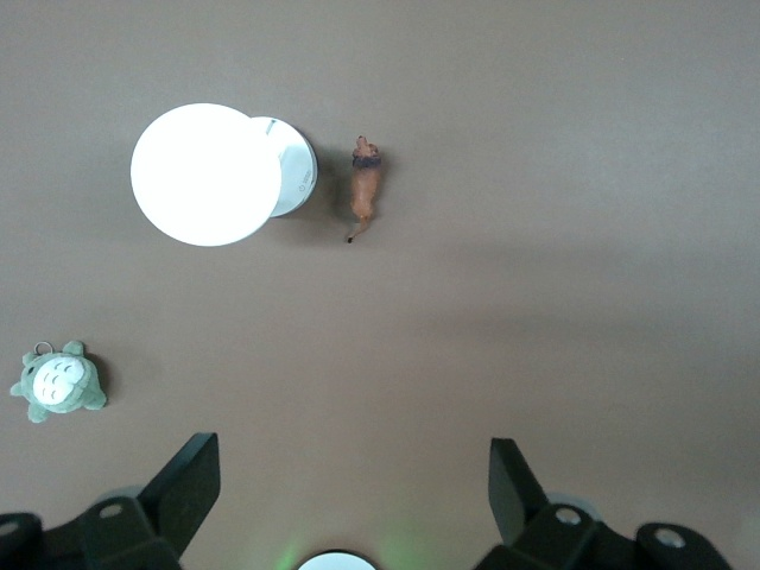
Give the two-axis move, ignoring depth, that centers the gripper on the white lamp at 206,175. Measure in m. left 0.132 m, up 0.136 m
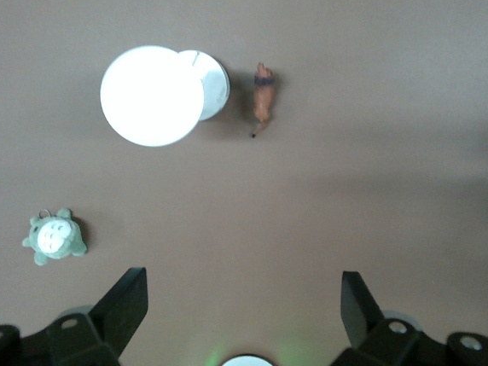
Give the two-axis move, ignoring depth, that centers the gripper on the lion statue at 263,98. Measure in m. right 0.006 m, up 0.137 m
